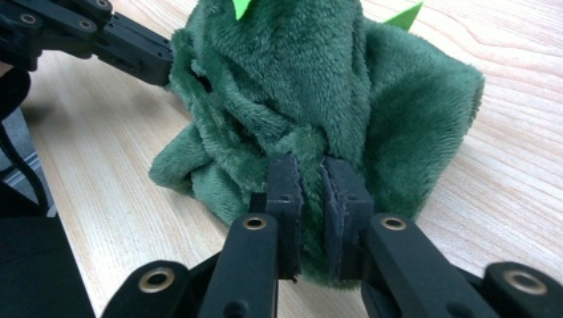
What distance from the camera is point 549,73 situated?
0.15m

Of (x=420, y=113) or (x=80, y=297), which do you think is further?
(x=80, y=297)

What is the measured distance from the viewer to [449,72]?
0.11 meters

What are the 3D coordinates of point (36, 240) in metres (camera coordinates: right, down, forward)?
(-0.153, 0.051, 0.179)

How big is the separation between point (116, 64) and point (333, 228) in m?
0.16

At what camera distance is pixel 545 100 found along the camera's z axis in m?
0.14

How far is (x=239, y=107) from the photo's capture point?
0.342 ft

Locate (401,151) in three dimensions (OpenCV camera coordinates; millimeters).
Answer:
(46, -3, 111)

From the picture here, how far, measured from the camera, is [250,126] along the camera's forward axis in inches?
4.22

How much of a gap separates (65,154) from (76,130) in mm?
21

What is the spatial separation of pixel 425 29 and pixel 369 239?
16.6 centimetres

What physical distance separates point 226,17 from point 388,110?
0.07 m

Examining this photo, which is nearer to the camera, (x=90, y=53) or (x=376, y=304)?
(x=376, y=304)

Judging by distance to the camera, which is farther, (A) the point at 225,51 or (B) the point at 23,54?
(B) the point at 23,54

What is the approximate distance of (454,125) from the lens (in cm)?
10.6

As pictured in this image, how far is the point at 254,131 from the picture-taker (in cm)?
10.9

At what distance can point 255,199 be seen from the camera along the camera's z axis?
0.278ft

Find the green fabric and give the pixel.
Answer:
(312,100)
